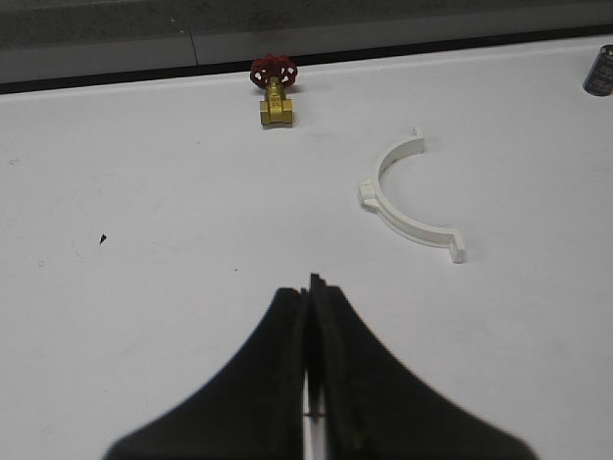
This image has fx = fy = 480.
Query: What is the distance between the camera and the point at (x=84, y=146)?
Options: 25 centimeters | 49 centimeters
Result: 49 centimeters
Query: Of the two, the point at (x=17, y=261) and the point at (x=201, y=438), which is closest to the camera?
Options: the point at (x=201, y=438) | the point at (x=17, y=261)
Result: the point at (x=201, y=438)
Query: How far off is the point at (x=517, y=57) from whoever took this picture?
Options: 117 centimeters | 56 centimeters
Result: 56 centimeters
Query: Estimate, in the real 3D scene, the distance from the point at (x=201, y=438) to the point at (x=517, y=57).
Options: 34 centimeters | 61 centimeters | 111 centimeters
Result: 61 centimeters
